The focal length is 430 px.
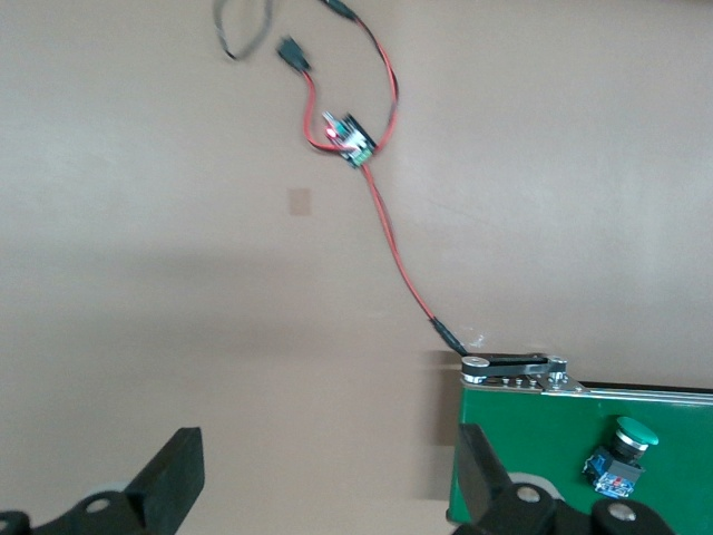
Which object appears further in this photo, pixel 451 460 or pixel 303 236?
pixel 451 460

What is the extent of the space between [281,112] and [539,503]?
45.2 centimetres

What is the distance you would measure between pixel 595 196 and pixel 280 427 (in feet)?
1.484

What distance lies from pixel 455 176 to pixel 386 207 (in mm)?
84

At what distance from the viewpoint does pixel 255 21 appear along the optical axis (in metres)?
0.456

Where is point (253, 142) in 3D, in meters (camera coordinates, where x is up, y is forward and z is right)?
(0.143, 0.472, -0.117)

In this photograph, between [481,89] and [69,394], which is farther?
[69,394]

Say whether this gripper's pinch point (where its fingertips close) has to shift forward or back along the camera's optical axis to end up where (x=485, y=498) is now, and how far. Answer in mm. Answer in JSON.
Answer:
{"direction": "back", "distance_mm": 48}

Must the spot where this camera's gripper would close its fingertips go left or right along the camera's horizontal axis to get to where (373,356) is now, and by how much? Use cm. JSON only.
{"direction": "right", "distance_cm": 2.6}

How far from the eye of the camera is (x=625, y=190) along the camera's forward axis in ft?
1.594

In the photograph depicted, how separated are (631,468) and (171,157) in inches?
22.99

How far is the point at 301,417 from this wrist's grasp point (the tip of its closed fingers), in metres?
0.369

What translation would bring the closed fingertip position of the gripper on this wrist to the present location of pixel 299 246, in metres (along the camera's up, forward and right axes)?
(0.091, 0.323, -0.058)

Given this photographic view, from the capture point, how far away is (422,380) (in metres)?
0.509

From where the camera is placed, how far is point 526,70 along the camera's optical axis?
0.467 m

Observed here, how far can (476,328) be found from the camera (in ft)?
1.647

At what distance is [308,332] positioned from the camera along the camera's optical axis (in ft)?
1.638

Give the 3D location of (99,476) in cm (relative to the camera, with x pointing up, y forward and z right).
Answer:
(-24.6, 51.5, -31.4)

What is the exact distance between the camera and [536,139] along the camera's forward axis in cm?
47.7

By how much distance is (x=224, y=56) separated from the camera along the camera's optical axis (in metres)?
0.460

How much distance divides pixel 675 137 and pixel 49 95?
2.265 ft

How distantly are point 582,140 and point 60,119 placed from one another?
22.59 inches

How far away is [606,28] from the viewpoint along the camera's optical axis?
464 mm

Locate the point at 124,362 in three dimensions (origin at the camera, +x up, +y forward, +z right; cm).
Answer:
(-10.5, 49.9, -27.5)
